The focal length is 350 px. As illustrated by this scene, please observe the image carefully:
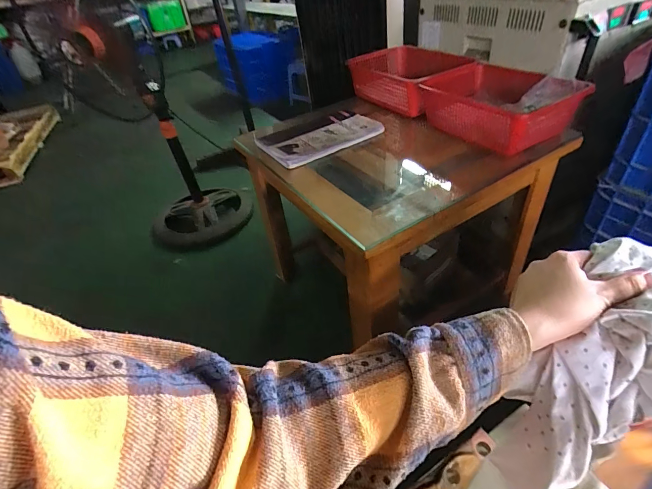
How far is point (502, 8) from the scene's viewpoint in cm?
74.5

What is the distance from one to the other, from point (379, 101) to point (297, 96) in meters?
1.749

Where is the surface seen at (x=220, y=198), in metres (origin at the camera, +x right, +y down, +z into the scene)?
(-0.452, -0.198, 1.492)

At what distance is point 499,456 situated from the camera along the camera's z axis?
0.342m

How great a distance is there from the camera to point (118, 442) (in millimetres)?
190

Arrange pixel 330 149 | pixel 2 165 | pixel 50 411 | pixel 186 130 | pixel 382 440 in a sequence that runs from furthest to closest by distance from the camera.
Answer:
1. pixel 2 165
2. pixel 186 130
3. pixel 330 149
4. pixel 382 440
5. pixel 50 411

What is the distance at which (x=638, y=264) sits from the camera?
0.330 meters

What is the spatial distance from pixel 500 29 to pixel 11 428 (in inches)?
38.39

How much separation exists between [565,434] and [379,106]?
791mm

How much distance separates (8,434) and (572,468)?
0.403 m

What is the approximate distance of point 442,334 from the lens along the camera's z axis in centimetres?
29.7

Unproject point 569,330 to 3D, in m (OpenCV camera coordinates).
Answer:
(0.213, 0.075, 0.304)

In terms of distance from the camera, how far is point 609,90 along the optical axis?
0.811 metres

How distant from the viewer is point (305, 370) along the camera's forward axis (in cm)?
28.2

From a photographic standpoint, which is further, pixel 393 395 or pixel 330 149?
pixel 330 149

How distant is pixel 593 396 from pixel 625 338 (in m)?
0.056

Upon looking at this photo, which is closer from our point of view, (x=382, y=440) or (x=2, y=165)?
(x=382, y=440)

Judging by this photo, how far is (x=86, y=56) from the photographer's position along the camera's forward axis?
1035 mm

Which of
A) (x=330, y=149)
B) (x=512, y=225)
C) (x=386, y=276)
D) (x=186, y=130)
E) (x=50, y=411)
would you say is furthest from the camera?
(x=186, y=130)

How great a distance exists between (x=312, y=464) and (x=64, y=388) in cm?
16.6

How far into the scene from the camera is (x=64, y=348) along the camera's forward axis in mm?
197

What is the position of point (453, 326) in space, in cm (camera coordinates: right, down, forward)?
(11.2, 7.2, 30.5)

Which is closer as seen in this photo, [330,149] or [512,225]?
[330,149]
